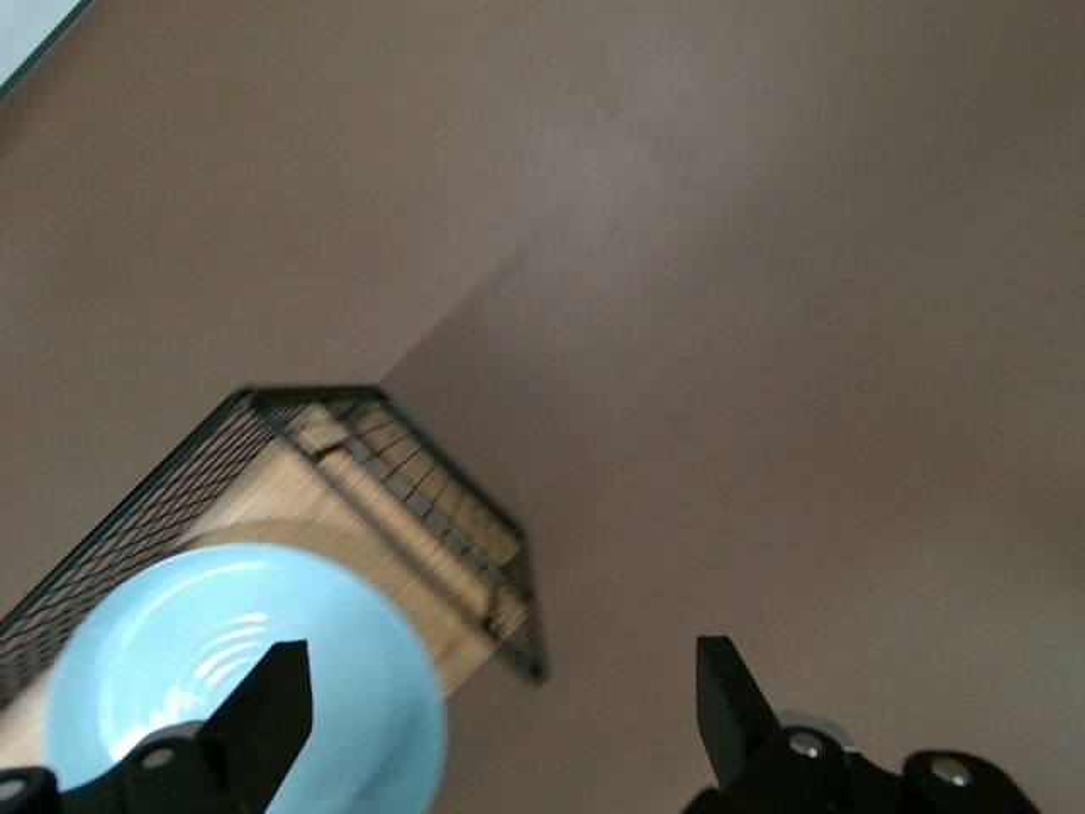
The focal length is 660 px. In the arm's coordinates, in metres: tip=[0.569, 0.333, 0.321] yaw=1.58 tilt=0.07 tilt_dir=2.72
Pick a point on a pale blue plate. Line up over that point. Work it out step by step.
Pale blue plate: at (160, 653)
Going straight down, the gripper lands at: (516, 467)
Offset right in the image ≈ -0.156 m
Offset up in the image ≈ -0.053 m
Image right, in the arm's axes = (cos(yaw), sin(yaw)) = (cos(1.58), sin(1.58)) = (-0.009, 1.000)
Image up, in the arm's axes = (-sin(yaw), cos(yaw)) = (-1.000, -0.009)
Move = offset right × image right + offset up × image up = -0.156 × (-0.009, 1.000) + (-0.053) × (-1.000, -0.009) = (0.054, -0.156) m
Goal = tip + move = (0.569, 0.333) + (0.054, -0.156) = (0.623, 0.177) m
Distance to move = √(0.054² + (-0.156)²) = 0.165 m
Lined up before the move (within 0.02 m)? 0.165 ≥ 0.02, so no
